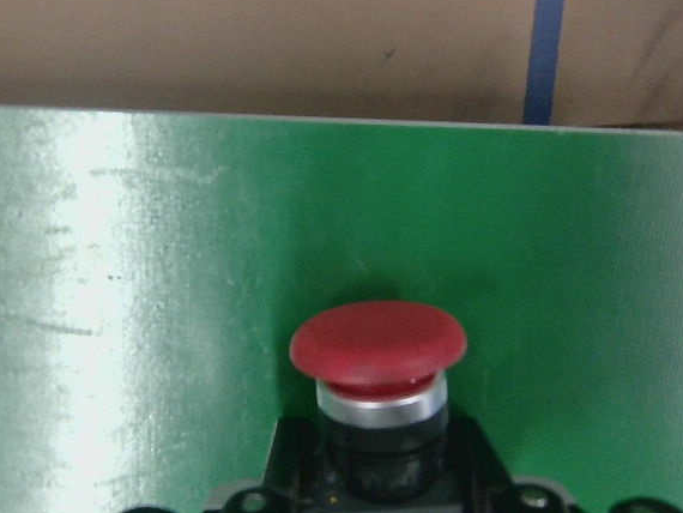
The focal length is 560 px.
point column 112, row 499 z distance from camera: 15.9 centimeters.
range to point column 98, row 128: 13.9 centimeters.
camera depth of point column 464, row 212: 14.4 centimeters.
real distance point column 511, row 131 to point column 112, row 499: 14.8 centimeters.
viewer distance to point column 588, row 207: 14.3 centimeters.
